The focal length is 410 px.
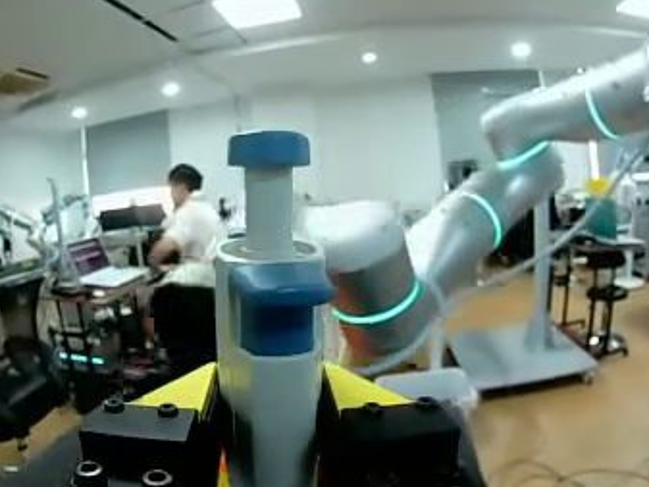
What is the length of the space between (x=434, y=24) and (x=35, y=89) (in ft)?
13.96

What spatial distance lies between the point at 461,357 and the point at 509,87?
426.5 cm

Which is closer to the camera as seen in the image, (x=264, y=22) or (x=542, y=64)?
(x=264, y=22)

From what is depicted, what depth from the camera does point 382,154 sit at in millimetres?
5214

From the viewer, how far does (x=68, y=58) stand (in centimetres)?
294.4

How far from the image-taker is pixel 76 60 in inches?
119.81

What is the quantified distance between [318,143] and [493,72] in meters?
2.69

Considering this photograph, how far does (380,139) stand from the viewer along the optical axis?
5189mm

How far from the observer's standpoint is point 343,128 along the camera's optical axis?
519.6 cm

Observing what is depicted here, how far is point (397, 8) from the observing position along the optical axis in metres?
3.16

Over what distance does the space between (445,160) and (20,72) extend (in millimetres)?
5089

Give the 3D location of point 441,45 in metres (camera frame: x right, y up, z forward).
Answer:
(1.327, 2.084, 3.912)

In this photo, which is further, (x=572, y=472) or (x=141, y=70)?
(x=141, y=70)

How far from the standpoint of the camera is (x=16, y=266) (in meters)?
2.71

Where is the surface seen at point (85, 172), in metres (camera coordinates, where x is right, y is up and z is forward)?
(-3.755, 1.098, 5.613)

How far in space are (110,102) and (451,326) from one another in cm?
461.4

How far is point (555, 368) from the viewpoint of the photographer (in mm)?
1950

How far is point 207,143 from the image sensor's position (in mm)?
5385

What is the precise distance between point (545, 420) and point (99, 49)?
167.36 inches

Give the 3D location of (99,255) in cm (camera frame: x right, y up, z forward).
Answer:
(-136.8, -9.0, 223.5)

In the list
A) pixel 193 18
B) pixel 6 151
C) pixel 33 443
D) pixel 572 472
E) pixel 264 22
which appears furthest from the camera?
pixel 6 151

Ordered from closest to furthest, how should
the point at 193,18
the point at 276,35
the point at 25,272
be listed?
1. the point at 25,272
2. the point at 193,18
3. the point at 276,35

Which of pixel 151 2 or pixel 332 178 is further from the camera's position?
pixel 332 178
